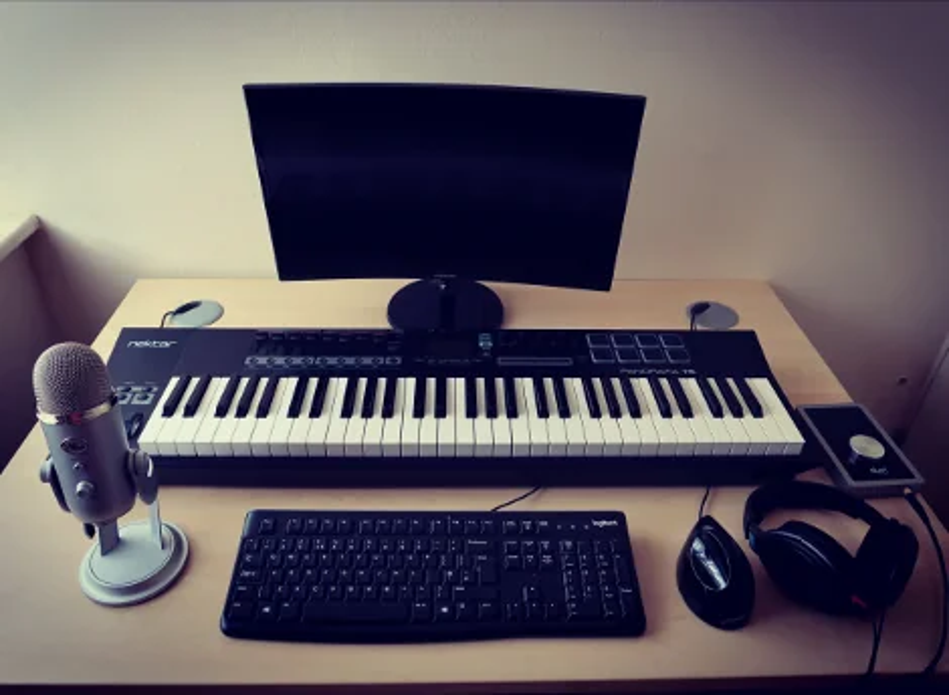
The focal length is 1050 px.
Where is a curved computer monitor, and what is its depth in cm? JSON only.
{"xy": [443, 186], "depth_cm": 140.2}
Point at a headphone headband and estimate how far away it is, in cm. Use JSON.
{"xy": [804, 502], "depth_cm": 128.6}
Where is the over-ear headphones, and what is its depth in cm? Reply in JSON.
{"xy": [826, 556], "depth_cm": 112.9}
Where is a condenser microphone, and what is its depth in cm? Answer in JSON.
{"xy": [103, 479], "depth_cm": 111.3}
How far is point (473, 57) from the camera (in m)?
1.480
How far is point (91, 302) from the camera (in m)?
1.699
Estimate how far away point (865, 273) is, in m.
1.713
